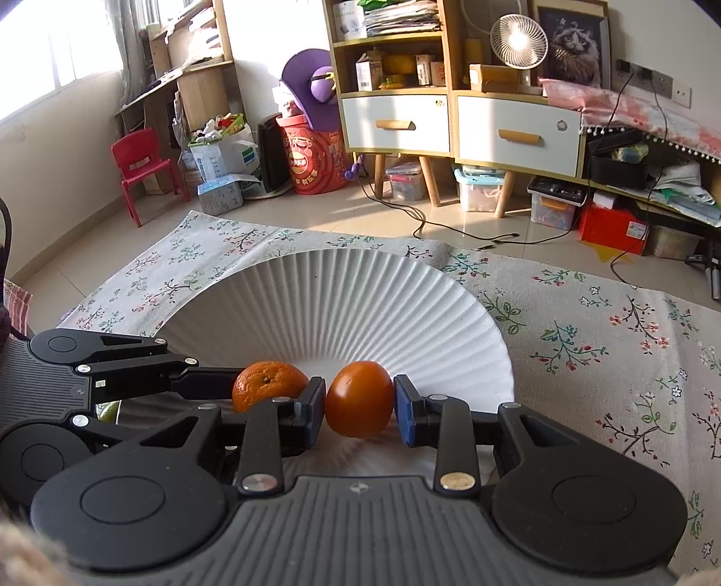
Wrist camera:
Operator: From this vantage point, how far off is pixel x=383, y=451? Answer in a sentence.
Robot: Along the camera's viewing axis, pixel x=383, y=451 is 0.145 metres out.
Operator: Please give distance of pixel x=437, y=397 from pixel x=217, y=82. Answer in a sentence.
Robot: The Euclidean distance from pixel x=437, y=397 to pixel x=217, y=82 measures 1.899 metres.
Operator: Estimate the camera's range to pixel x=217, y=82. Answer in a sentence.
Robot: From the lens, pixel x=217, y=82 is about 1.359 metres away.
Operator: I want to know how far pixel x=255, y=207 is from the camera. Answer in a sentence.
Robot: Pixel x=255, y=207 sits 1.305 metres from the camera.
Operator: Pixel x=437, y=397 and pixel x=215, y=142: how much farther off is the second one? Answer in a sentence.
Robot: Pixel x=215, y=142 sits deeper in the scene than pixel x=437, y=397, by 1.170 metres.
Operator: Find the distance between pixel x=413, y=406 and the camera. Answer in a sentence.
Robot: Looking through the camera, pixel x=413, y=406 is about 0.100 metres away.
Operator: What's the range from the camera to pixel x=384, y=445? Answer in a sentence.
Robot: Pixel x=384, y=445 lies at roughly 0.148 metres from the camera.
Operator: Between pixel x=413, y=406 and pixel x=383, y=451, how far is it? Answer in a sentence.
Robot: The distance of pixel x=383, y=451 from pixel x=413, y=406 is about 0.058 metres.
